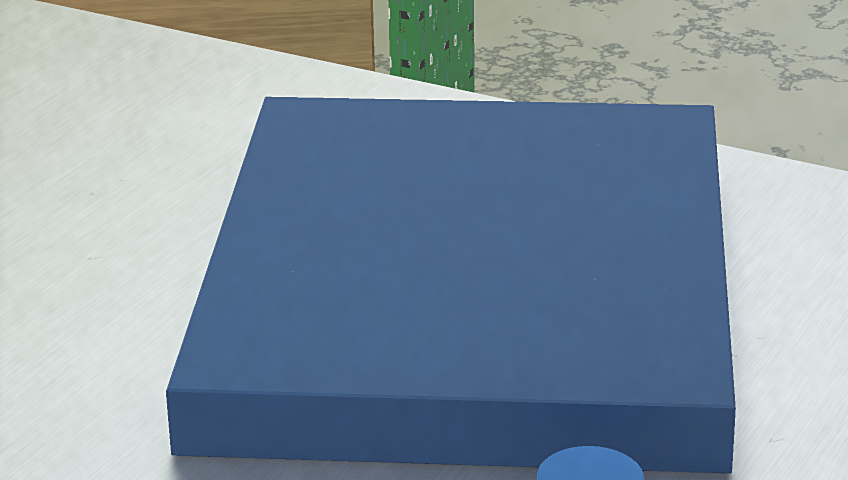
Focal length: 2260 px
please estimate depth for the box seen at x=465, y=288
Somewhere near 86.2 centimetres.
please estimate depth for the surface at x=532, y=315
Somewhere near 84.3 centimetres.
please estimate depth for the surface at x=365, y=302
Somewhere near 85.4 centimetres.
please estimate depth for the surface at x=56, y=406
Somewhere near 84.7 centimetres.
please estimate depth for the surface at x=372, y=285
Somewhere near 86.5 centimetres.
please estimate depth for the surface at x=226, y=164
Somewhere near 102.2 centimetres.
